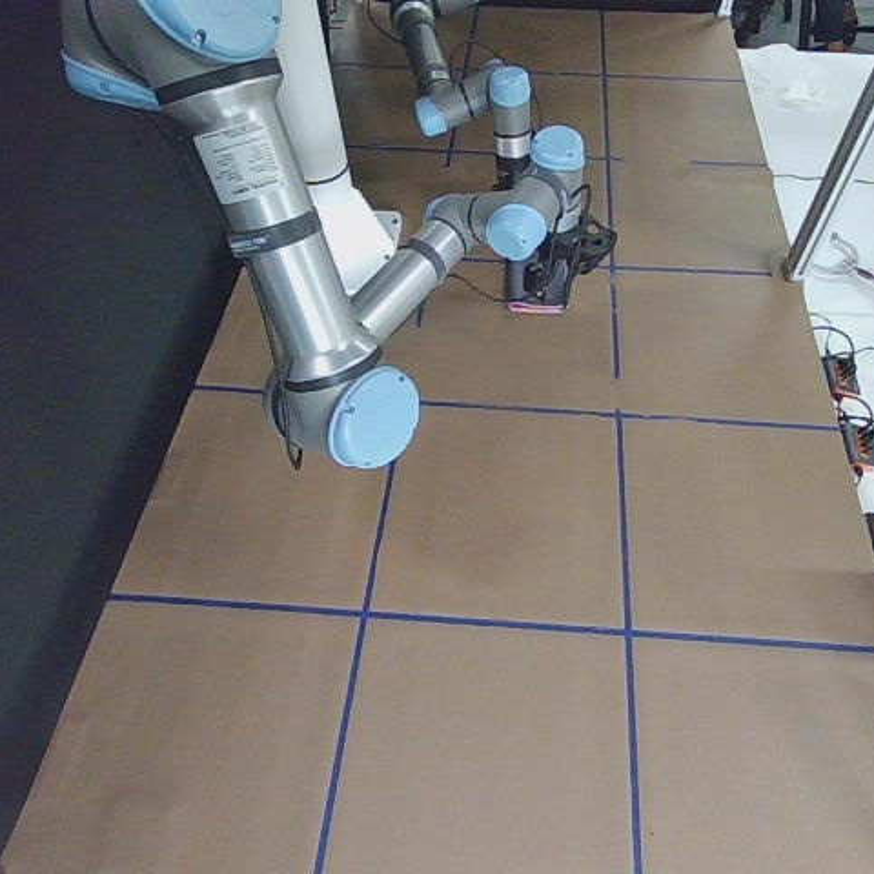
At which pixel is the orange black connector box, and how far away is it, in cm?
(840, 370), 137.8 cm
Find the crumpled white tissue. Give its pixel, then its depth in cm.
(798, 97), 203.7 cm
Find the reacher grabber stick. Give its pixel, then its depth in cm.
(851, 264), 159.5 cm
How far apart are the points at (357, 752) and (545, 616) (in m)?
0.323
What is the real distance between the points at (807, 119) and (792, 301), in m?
0.913
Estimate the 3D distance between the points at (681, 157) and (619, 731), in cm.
137.4
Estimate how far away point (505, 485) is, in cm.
115.1
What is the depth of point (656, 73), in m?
1.937
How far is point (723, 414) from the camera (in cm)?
123.4
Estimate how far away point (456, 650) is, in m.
0.988
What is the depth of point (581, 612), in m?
1.024
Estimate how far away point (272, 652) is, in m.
0.987
